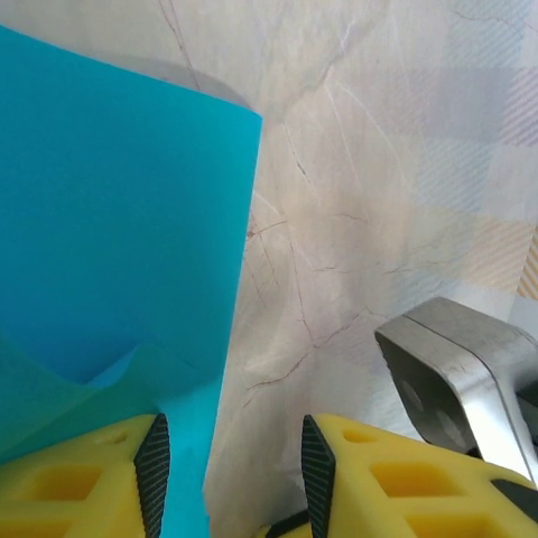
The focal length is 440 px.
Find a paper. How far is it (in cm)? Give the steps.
Pixel: (46, 224)
Endpoints: (18, 455), (71, 53)
Apparent span = sqrt((71 - 18)**2 + (455 - 53)**2) = 405 px
Real span ~ 6.2 cm
Distance from the camera = focal length * real span / apparent span = 440 * 6.2 / 405 = 6.7 cm
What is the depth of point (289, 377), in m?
0.137
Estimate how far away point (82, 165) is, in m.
0.066
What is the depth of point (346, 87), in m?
0.118
